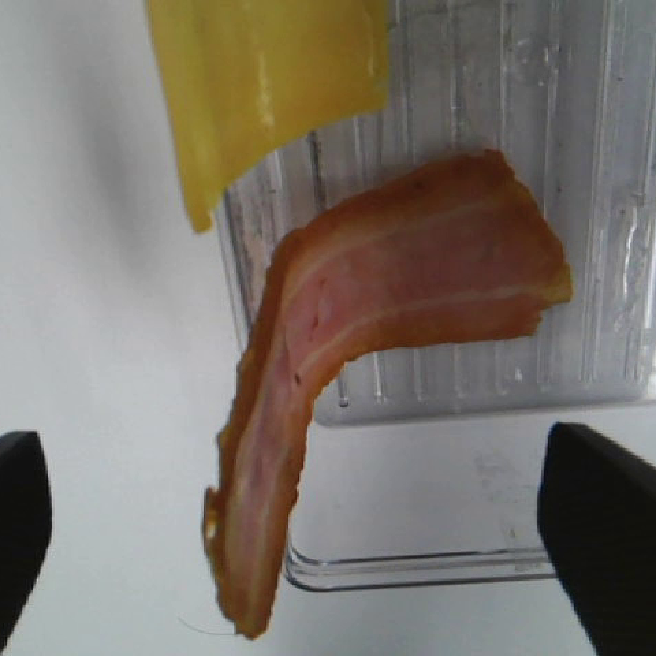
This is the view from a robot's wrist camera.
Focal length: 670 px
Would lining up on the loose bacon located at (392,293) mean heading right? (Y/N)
Y

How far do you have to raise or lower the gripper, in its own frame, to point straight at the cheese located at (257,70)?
6.8 centimetres up

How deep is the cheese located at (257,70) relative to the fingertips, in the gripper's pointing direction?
2.3 centimetres

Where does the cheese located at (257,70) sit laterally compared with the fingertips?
0.6 centimetres to the left

